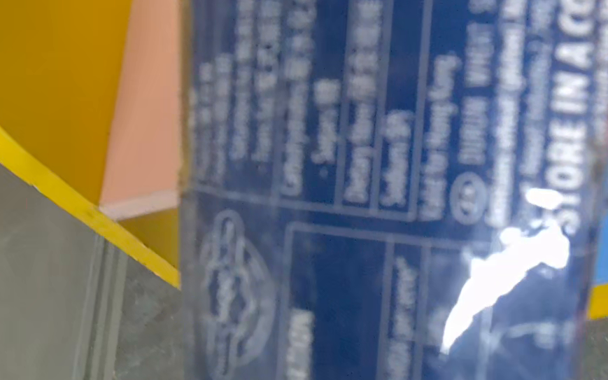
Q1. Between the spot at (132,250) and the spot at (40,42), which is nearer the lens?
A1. The spot at (40,42)

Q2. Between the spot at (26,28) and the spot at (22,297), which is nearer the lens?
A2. The spot at (26,28)

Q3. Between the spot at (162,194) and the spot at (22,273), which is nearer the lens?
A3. The spot at (162,194)

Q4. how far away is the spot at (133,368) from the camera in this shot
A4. 24.3 inches

